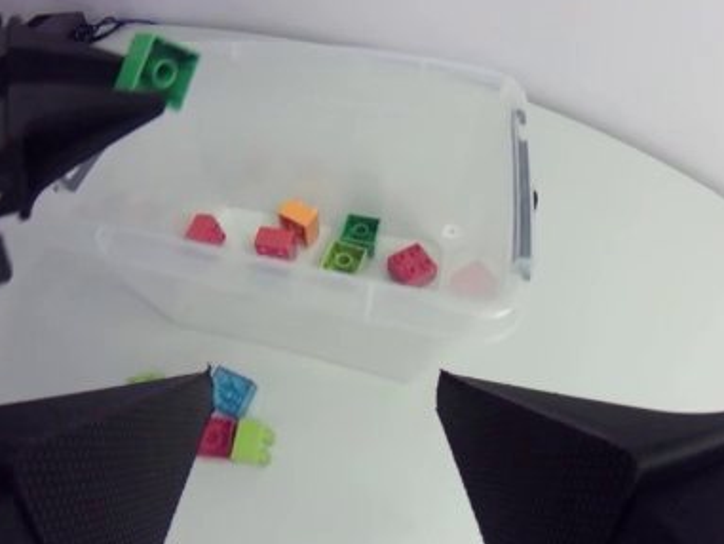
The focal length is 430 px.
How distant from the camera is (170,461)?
0.078 metres

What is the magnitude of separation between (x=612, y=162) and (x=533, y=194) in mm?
350

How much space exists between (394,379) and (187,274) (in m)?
0.194

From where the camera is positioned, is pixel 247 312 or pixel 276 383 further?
pixel 276 383

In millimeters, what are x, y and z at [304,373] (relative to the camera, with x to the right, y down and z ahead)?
(-45, 82, 340)

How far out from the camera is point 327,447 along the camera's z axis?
30.9 cm

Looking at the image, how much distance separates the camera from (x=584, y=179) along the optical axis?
458 millimetres

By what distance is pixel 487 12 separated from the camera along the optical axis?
464 mm

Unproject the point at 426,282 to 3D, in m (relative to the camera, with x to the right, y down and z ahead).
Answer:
(0.057, 0.009, 0.376)

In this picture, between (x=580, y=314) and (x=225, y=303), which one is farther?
(x=580, y=314)

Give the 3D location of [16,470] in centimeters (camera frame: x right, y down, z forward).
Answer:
(-4.0, 2.4, 3.5)

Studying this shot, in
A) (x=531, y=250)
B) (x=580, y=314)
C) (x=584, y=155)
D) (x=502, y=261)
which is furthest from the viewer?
(x=584, y=155)

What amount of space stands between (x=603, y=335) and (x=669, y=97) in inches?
13.26

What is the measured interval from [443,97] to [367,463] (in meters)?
0.270

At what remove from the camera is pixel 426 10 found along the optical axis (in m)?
0.499

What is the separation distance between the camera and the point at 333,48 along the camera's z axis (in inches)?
10.93

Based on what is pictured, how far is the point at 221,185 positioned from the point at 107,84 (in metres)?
0.228

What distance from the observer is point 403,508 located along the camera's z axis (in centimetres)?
28.4

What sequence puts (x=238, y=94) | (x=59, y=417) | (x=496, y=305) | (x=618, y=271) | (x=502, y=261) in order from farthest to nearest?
(x=618, y=271)
(x=238, y=94)
(x=502, y=261)
(x=496, y=305)
(x=59, y=417)

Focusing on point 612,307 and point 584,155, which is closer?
point 612,307

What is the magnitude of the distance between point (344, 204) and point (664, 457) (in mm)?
362

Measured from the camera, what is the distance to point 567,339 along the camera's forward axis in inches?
13.99

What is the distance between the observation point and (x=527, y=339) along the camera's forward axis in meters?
0.355
